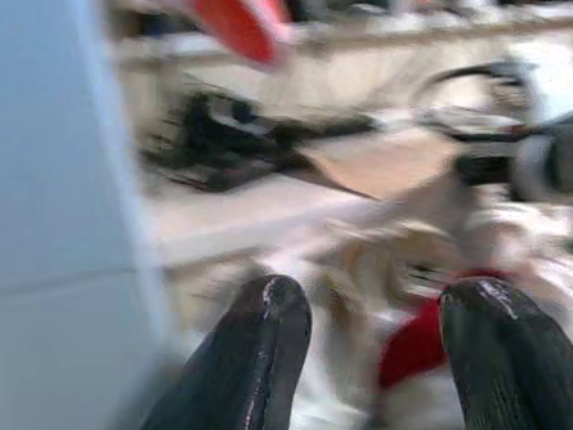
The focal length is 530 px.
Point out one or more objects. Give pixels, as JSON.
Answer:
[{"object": "red garment", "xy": [410, 340]}]

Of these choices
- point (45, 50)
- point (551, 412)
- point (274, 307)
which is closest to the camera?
point (551, 412)

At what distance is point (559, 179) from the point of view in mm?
324

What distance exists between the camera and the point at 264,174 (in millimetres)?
916

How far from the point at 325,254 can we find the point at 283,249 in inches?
1.28

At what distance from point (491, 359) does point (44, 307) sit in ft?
1.149

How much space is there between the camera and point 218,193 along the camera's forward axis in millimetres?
852

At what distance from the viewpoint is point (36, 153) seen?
1.113 feet

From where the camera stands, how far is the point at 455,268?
0.358 meters

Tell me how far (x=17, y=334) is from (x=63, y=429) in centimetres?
8.5

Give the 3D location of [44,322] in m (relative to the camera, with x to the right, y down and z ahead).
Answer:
(-0.164, 0.074, 0.368)

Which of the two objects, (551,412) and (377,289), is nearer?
(551,412)

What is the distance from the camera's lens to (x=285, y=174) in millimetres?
911

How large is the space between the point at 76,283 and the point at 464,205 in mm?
279

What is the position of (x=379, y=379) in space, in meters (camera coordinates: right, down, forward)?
(0.060, 0.107, 0.334)

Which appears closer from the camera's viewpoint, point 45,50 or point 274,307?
point 274,307

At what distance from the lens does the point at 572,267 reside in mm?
375

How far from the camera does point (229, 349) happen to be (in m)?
0.073
